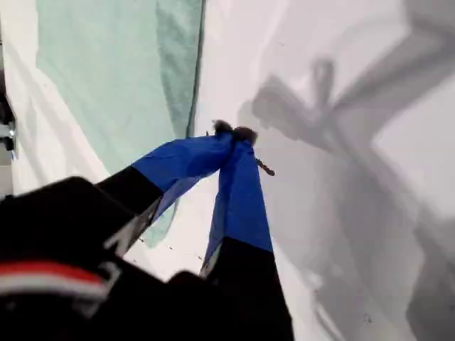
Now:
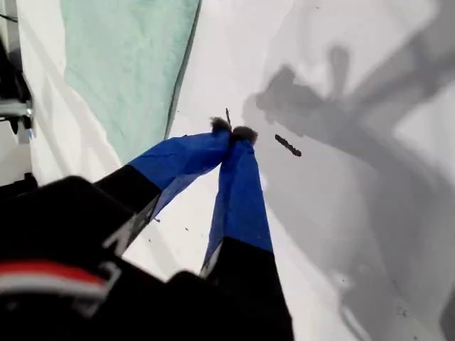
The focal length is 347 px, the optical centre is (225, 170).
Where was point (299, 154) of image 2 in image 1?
[273, 174]
